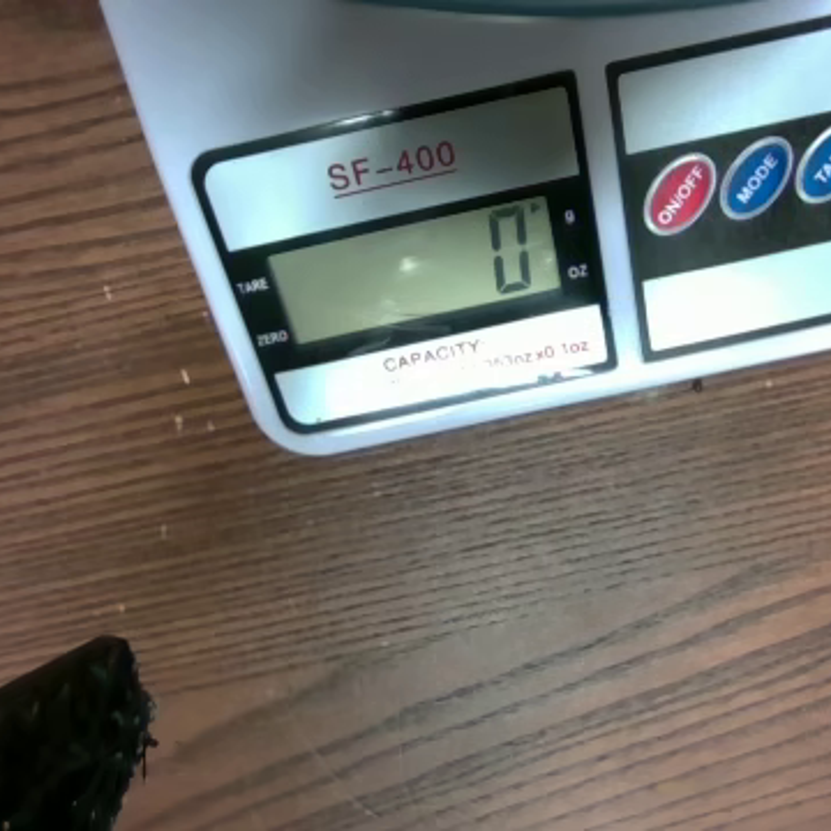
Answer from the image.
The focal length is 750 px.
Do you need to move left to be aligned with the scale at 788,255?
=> No.
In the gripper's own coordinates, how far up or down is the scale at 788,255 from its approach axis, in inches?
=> 1.5 inches up.
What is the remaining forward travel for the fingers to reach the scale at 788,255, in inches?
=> 2.9 inches.
